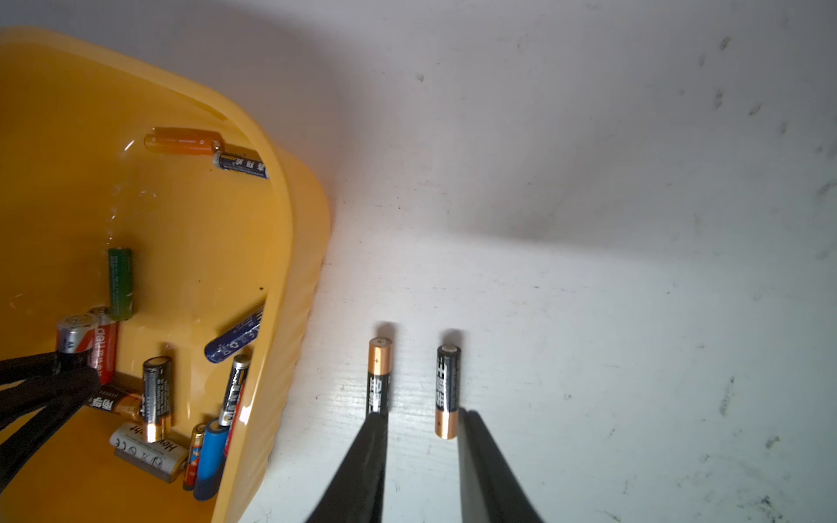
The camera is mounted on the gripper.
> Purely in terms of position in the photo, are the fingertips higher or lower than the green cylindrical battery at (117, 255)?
Lower.
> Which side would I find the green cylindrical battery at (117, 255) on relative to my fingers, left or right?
left
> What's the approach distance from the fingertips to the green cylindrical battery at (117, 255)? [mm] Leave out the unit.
98
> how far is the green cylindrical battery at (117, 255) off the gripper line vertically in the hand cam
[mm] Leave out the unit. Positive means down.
-10
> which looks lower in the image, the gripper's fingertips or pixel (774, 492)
Pixel (774, 492).
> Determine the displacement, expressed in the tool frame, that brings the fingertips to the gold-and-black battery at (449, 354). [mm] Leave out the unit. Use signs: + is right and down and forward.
+16, +28, +61
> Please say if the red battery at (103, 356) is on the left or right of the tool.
left
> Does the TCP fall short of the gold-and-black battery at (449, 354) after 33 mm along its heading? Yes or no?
Yes.
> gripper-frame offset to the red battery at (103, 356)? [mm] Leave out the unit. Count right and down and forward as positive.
-204, +49, +79
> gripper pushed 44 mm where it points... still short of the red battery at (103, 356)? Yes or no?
Yes.
